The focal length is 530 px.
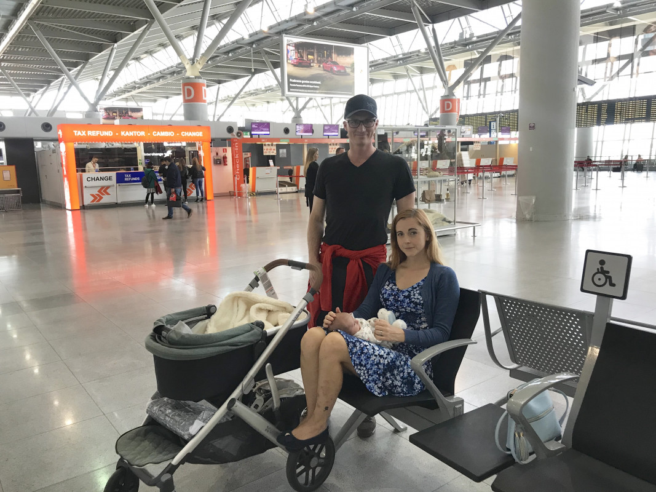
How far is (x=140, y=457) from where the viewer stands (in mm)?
2129

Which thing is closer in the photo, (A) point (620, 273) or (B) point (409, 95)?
(A) point (620, 273)

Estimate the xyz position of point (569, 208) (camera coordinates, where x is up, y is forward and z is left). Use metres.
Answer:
(0.78, 11.14, -5.08)

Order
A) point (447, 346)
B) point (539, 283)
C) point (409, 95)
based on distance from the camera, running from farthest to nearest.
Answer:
point (409, 95), point (539, 283), point (447, 346)

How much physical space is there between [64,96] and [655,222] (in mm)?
32634

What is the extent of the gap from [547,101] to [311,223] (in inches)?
369

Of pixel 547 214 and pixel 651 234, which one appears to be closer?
pixel 651 234

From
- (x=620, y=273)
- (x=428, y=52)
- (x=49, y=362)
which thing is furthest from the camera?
(x=428, y=52)

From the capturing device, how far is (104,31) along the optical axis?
2231 cm

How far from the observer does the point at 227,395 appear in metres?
2.27

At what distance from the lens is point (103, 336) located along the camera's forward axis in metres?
4.53

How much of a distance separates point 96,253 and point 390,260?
7422mm

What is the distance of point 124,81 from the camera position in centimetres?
3938

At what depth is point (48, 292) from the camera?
6.18m

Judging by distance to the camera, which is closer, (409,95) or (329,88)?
(329,88)

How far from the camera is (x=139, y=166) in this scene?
18.5m

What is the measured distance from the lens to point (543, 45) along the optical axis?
34.4 ft

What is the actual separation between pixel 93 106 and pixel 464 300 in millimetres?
28762

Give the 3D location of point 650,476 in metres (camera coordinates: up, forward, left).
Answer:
(-0.70, 1.61, -0.98)

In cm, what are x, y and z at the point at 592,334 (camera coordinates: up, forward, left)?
(-31, 182, -91)

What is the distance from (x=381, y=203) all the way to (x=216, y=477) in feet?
5.03

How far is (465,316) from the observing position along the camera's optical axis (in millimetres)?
2373

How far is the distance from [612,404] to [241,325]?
56.2 inches
